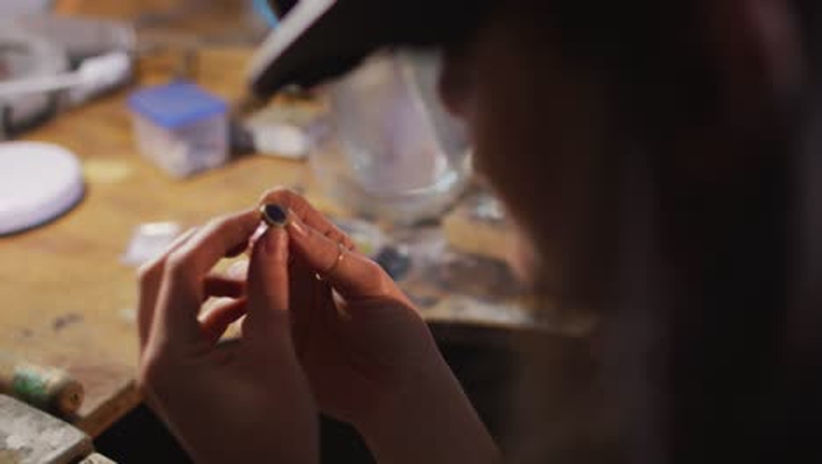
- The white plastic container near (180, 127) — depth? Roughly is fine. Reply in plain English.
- The picture puts the white plastic container near (180, 127) at a depth of 99 cm.
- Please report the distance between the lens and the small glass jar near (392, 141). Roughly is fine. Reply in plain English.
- Measured from the camera, the small glass jar near (392, 141) is 100 cm away.
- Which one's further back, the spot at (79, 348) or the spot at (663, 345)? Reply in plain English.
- Seen from the camera, of the spot at (79, 348) and the spot at (663, 345) the further one is the spot at (79, 348).
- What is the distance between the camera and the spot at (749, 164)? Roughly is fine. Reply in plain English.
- The distance between the lens and the spot at (749, 164) is 55 cm.
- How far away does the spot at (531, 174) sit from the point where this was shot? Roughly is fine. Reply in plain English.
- Seen from the camera, the spot at (531, 174) lies at a depth of 60 cm.
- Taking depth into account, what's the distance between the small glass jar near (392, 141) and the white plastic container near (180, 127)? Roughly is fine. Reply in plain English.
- Taking depth into account, the small glass jar near (392, 141) and the white plastic container near (180, 127) are 16 cm apart.
